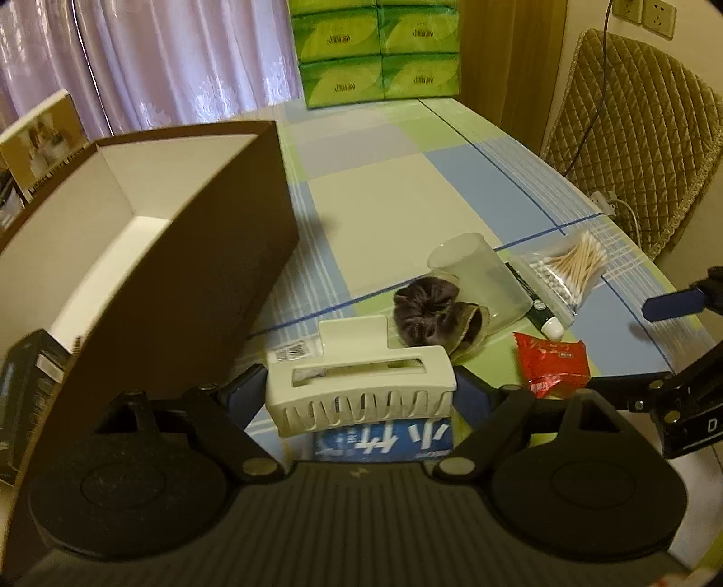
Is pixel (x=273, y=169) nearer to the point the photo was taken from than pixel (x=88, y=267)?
Yes.
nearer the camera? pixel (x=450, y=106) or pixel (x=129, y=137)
Pixel (x=129, y=137).
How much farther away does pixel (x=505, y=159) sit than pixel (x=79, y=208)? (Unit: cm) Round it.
11 centimetres.
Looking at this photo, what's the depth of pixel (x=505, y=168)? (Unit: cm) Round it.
37 centimetres.
